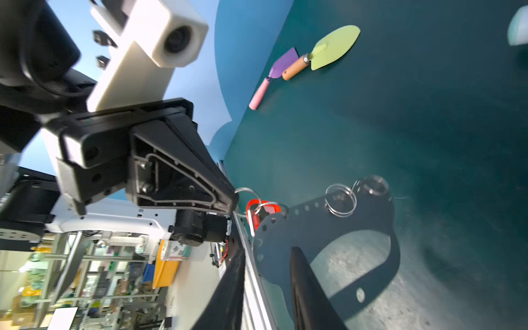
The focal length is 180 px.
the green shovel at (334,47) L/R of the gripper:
Right.
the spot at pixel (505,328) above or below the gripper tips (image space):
Below.
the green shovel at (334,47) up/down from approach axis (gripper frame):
0.093 metres up.
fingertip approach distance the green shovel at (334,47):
0.328 metres.
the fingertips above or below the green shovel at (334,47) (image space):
Below.
